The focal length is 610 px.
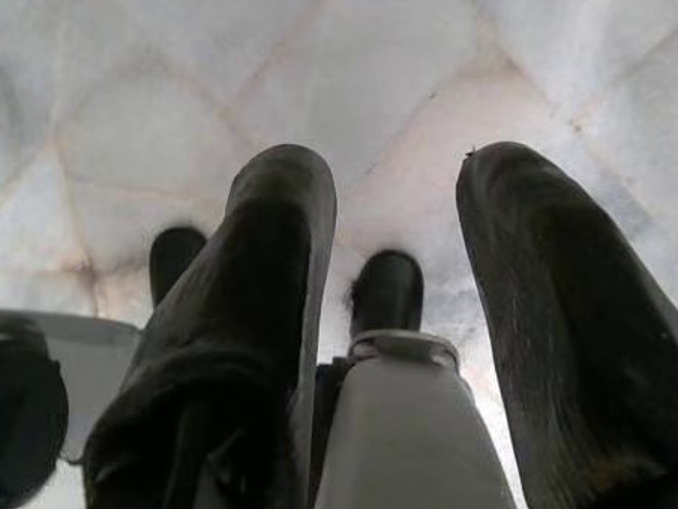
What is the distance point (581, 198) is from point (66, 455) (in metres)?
0.360

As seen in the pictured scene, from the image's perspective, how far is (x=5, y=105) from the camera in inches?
25.27

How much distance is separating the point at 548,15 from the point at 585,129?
123 mm

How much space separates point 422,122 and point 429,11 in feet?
0.365

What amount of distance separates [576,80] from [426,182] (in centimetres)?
18.7

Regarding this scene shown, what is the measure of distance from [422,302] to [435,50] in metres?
0.261

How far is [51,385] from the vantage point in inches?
13.39

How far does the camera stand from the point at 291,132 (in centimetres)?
62.8

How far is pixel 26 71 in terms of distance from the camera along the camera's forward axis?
63.5 centimetres

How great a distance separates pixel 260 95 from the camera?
625mm

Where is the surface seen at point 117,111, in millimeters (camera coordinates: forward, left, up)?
(635, 227, 147)

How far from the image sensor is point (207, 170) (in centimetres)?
63.9

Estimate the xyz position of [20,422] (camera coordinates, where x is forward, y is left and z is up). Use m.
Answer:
(0.315, 0.159, -0.084)

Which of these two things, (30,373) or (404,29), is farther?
(404,29)

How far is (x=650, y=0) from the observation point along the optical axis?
0.587 meters

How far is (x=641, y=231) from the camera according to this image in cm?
62.8

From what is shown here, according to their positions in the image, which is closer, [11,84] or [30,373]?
[30,373]

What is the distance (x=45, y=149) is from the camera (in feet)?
2.121

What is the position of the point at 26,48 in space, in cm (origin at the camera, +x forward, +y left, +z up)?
(63.2, 31.7, 21.0)

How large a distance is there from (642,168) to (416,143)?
0.243 meters
